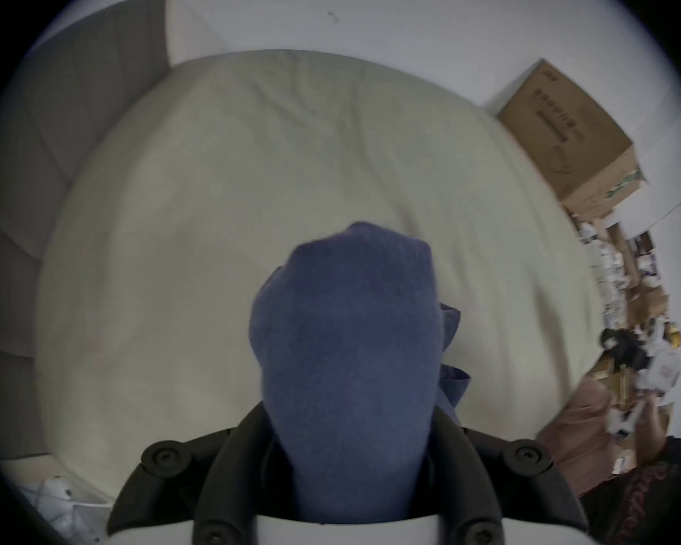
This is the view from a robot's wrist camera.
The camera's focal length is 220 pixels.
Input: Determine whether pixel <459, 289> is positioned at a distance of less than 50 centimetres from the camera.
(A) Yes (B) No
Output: (A)
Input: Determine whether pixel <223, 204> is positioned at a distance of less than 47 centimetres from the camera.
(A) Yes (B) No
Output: (A)
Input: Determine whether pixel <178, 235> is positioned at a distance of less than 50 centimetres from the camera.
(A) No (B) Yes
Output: (B)
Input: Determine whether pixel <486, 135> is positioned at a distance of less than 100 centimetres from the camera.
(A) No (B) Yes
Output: (B)
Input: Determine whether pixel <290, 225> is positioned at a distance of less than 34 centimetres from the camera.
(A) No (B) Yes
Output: (B)
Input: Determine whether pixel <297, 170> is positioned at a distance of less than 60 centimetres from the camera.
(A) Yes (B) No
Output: (A)
